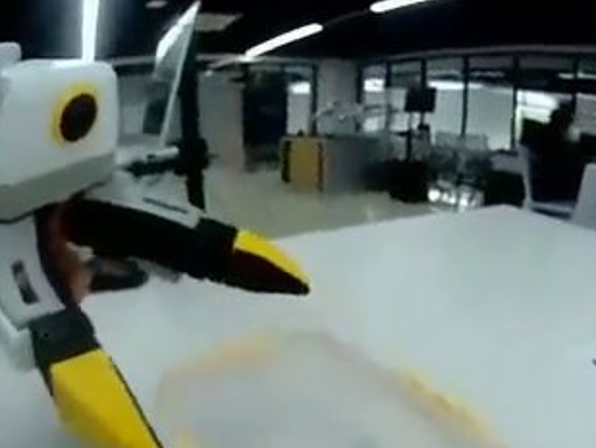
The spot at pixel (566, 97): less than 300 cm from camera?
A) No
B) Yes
A)
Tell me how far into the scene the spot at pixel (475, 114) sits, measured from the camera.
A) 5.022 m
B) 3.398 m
A)
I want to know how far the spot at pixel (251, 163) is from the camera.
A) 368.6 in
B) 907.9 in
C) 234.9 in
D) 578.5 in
C)
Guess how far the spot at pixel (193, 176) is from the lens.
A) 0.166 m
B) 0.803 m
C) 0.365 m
B)
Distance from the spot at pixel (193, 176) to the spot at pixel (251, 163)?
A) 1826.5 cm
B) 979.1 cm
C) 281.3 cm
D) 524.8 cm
D)
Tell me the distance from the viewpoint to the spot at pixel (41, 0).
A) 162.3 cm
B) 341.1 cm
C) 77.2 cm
B)
